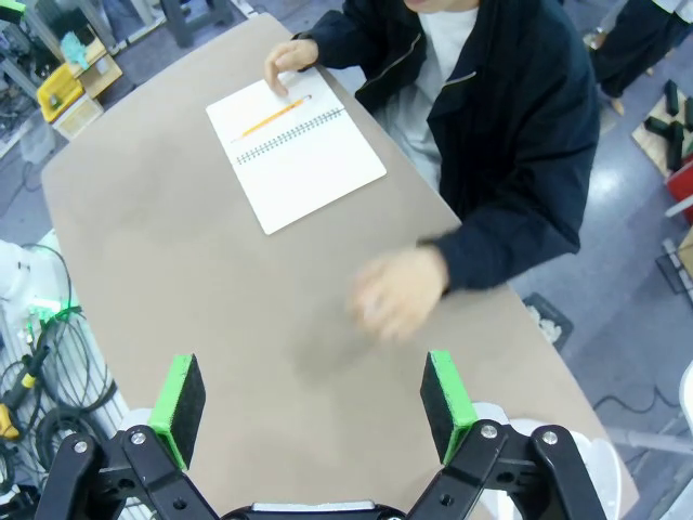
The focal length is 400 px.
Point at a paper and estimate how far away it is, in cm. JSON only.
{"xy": [309, 157], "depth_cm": 61.4}
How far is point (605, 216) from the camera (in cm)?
150.7
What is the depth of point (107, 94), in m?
1.71
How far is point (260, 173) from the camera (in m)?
0.61
